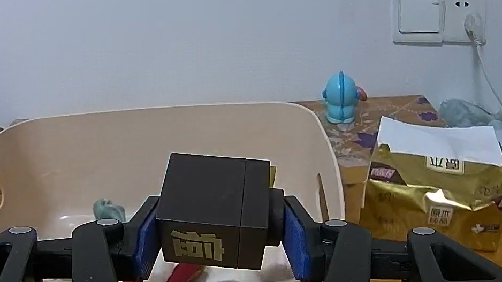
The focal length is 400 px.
Q: Estimate the true distance between the beige bin at (52, 166) and the gold foil packet at (462, 200). In inches, please. Roughly is fine. Format: JSON
A: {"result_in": 15}
Q: Camera-to-small blue toy at (340, 93) range? In inches, please. Roughly is fine. Format: JSON
A: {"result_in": 21}
Q: Find the distance between the dark cube-shaped box at (213, 205) and the small blue toy at (340, 93). In inches, please. Roughly is fine. Format: JSON
A: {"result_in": 17}
